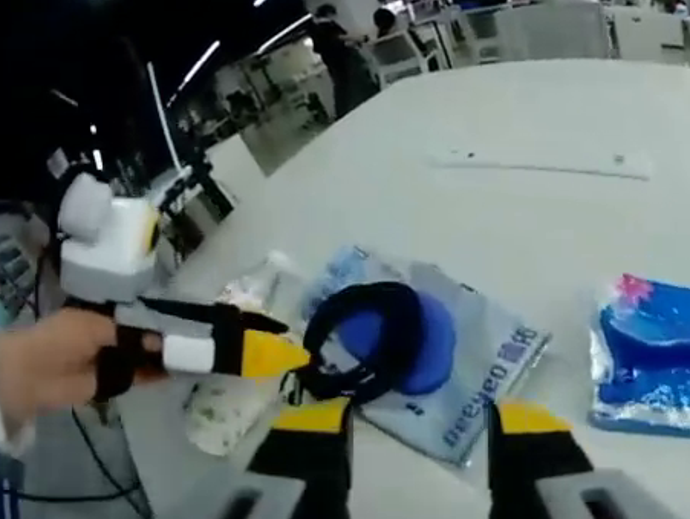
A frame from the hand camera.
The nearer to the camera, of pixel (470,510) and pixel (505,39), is pixel (470,510).
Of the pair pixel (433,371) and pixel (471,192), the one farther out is pixel (471,192).
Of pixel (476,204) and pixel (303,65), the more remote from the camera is pixel (303,65).
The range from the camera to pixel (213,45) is 432.7 centimeters.
